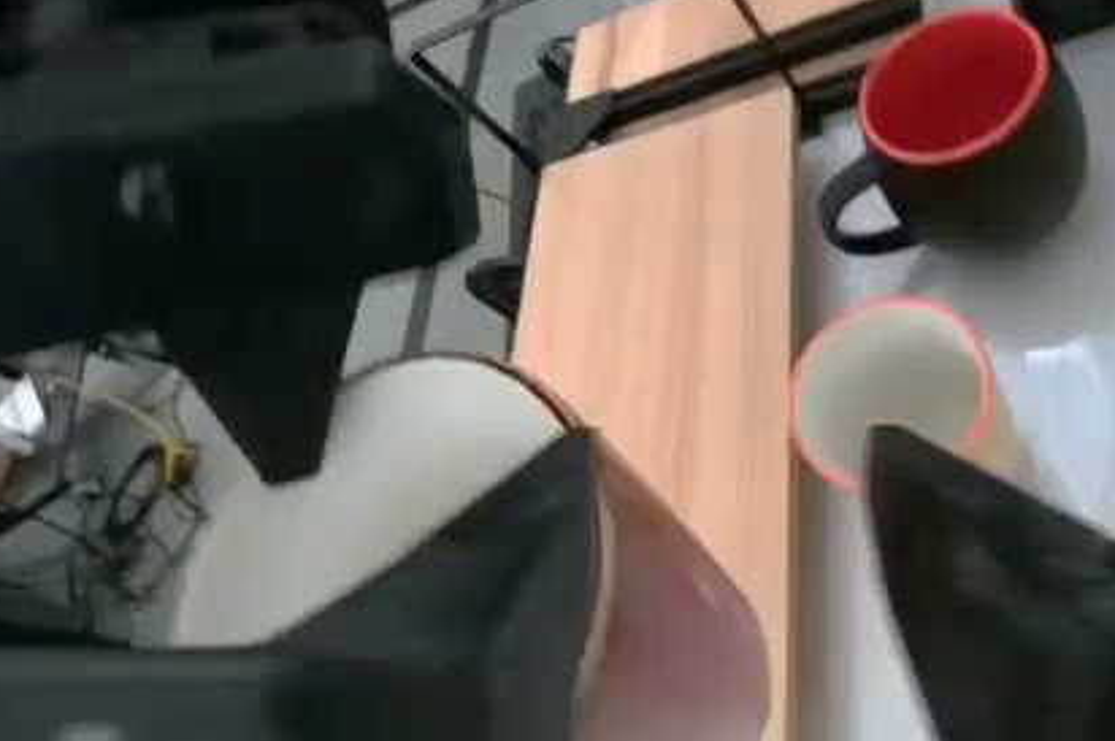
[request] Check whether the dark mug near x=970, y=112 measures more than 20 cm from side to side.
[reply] no
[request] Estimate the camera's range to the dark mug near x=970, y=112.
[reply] It's roughly 43.3 cm from the lens.
